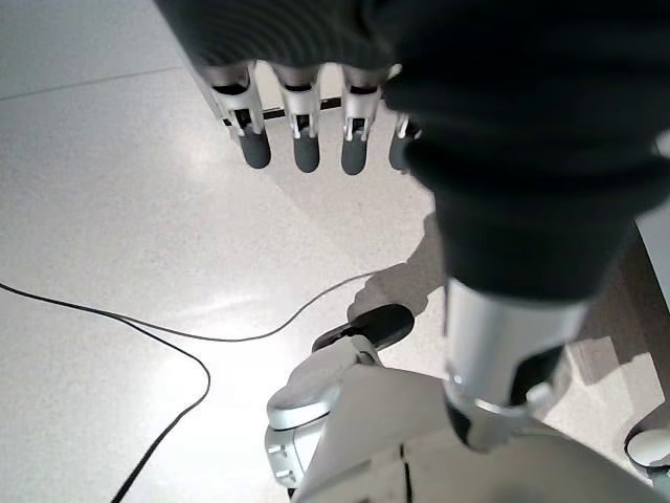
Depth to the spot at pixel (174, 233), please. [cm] 67.9
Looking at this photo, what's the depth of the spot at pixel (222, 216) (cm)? 68.2
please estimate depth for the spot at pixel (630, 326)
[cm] 60.5
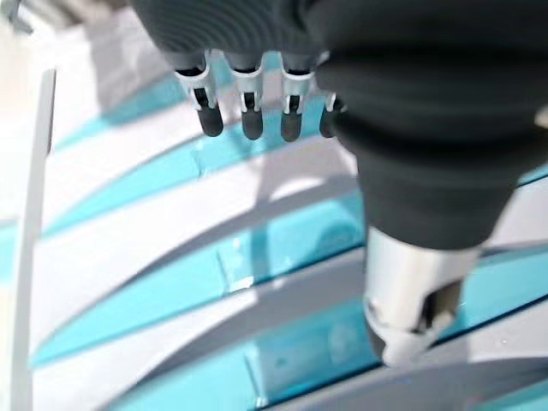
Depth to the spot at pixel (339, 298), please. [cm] 17.5
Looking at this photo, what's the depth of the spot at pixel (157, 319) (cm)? 19.1
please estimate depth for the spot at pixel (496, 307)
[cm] 16.0
